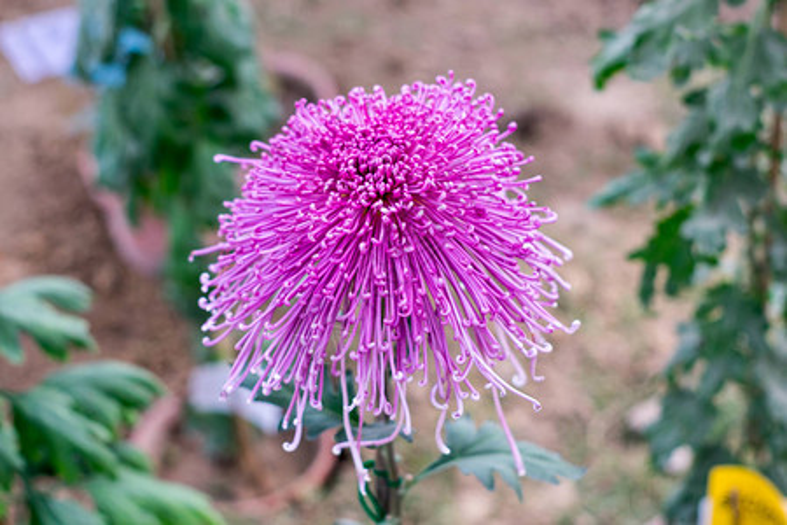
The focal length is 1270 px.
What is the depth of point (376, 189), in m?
0.432
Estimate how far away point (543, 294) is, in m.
0.451
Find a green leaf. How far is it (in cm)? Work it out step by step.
Position in the image: (495, 457)
Edge pixels: (446, 445), (583, 471)
Span in pixels = sqrt((583 - 446)^2 + (471 - 445)^2) = 139 px
Physical span ≈ 5.2 cm
Depth = focal length * physical span / span in pixels = 1270 * 5.2 / 139 = 47.5 cm
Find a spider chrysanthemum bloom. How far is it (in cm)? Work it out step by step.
Position in the image: (385, 256)
Edge pixels: (210, 340), (536, 179)
Span in pixels = sqrt((536 - 210)^2 + (340 - 179)^2) = 364 px
Physical span ≈ 12.4 cm
Depth = focal length * physical span / span in pixels = 1270 * 12.4 / 364 = 43.3 cm
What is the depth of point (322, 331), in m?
0.429
